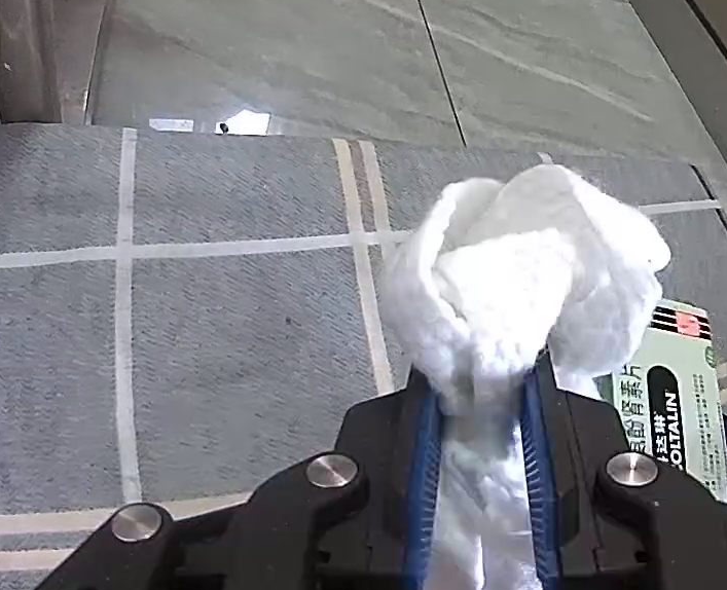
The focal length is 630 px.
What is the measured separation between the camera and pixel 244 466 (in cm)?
25.0

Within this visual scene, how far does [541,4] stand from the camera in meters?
0.893

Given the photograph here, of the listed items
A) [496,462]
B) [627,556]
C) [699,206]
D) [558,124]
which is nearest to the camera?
[627,556]

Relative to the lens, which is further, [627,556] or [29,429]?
[29,429]

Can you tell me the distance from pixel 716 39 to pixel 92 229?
36.03 inches

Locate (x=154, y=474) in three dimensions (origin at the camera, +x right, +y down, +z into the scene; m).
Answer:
(-0.085, 0.073, 0.239)

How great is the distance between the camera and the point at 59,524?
0.713ft

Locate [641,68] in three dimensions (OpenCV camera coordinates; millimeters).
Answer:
(433, -355, 882)

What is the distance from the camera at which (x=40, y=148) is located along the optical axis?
286 mm

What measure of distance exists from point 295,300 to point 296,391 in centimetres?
4.3

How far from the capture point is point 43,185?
0.915 feet

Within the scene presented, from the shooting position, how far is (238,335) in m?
0.276

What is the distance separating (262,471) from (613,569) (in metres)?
0.204

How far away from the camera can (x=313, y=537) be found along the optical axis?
7.3 centimetres

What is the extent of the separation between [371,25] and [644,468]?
77.9 centimetres

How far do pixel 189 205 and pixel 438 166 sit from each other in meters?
0.142

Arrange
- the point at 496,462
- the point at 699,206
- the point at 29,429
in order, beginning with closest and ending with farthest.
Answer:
1. the point at 496,462
2. the point at 29,429
3. the point at 699,206

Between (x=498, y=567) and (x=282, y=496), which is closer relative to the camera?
(x=282, y=496)

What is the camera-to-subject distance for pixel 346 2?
767mm

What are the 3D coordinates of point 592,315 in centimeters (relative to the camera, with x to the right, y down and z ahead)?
(4.3, 0.4, 11.3)

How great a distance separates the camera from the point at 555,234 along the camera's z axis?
11.0cm

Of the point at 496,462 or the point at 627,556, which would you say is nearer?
the point at 627,556

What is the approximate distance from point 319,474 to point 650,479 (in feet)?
0.141
